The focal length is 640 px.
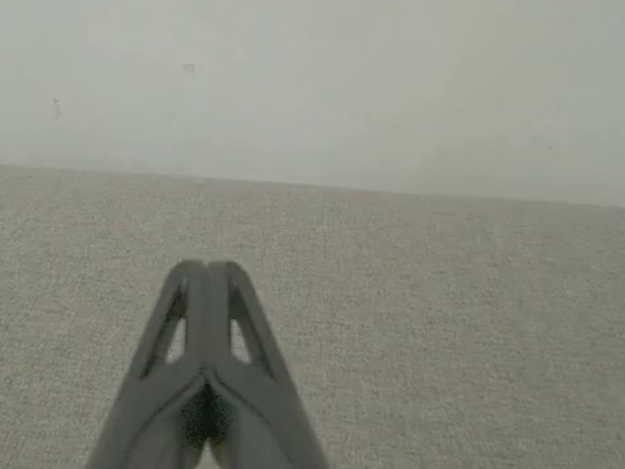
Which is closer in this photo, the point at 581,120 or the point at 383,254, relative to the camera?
the point at 383,254

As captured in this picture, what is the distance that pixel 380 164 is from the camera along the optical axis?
59.6 cm

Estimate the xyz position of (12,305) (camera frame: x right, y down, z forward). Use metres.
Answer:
(-0.149, 0.036, 0.303)

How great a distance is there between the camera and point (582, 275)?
0.405m

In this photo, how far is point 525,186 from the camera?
609 millimetres

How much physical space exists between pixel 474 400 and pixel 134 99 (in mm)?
396

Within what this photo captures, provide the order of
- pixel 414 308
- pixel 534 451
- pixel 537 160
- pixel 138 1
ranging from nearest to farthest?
pixel 534 451, pixel 414 308, pixel 138 1, pixel 537 160

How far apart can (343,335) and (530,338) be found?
0.095 m

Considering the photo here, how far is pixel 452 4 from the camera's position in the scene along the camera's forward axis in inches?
20.26

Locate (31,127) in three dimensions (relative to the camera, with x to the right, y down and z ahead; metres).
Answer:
(-0.265, -0.100, 0.572)

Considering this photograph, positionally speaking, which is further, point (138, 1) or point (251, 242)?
point (138, 1)

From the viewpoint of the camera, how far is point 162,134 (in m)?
0.578

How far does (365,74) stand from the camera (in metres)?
0.547

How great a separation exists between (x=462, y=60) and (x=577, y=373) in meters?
0.298

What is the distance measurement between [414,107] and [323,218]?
0.188 m

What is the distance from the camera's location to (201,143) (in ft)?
1.913

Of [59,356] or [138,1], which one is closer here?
[59,356]

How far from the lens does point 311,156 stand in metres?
0.592

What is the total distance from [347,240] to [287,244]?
39mm

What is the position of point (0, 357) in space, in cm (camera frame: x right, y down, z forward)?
(-13.9, 5.6, 27.3)

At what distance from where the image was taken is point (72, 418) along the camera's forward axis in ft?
0.830

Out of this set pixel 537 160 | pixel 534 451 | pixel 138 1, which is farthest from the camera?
pixel 537 160

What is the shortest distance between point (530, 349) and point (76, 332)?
0.219m
